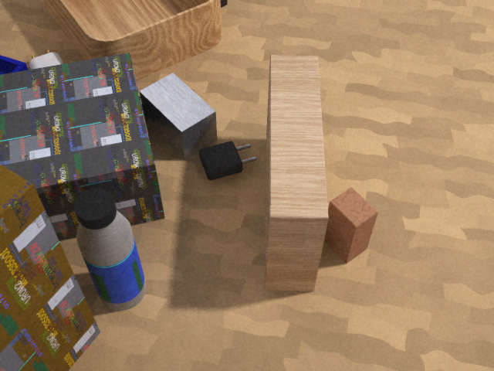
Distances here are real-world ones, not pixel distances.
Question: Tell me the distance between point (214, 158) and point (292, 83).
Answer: 13.2 centimeters

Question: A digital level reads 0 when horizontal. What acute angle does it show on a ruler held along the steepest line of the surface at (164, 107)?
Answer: 0°

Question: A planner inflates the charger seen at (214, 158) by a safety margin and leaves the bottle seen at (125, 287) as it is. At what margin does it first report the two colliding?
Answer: 12.5 centimeters

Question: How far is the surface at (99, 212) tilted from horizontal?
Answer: 0°

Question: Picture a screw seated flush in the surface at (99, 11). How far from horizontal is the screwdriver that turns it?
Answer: 90°

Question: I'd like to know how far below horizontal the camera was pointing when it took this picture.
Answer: 53°

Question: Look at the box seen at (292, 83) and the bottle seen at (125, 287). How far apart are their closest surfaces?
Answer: 11.2 centimeters

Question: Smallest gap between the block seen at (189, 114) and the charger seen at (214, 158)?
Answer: 0.7 centimeters

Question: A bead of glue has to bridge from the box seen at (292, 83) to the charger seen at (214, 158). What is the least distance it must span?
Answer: 1.0 centimeters

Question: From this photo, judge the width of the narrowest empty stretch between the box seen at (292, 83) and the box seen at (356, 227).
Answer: 1.1 centimeters

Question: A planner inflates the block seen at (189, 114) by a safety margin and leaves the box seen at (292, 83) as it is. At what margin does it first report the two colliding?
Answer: 5.5 centimeters

